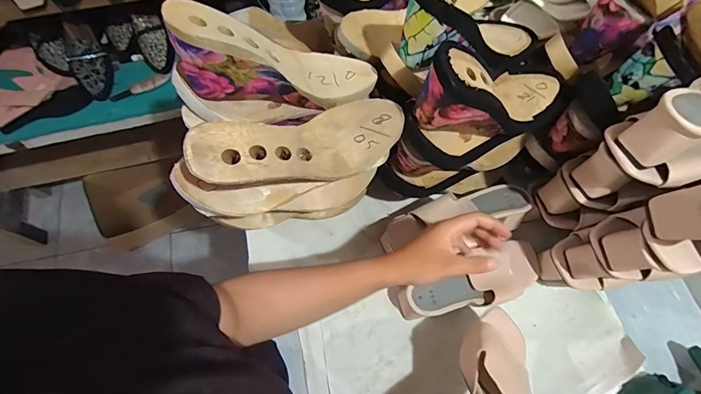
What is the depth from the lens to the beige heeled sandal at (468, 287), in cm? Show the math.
Opposite edges: (398, 303), (537, 264)
Physical size parallel to the image plane ≈ 22.4 cm
Size in pixels = √((537 - 398)² + (303 - 264)²) = 144 px
Focal length ≈ 380 px
Depth = focal length × physical size / size in pixels = 380 × 22.4 / 144 = 59.1 cm
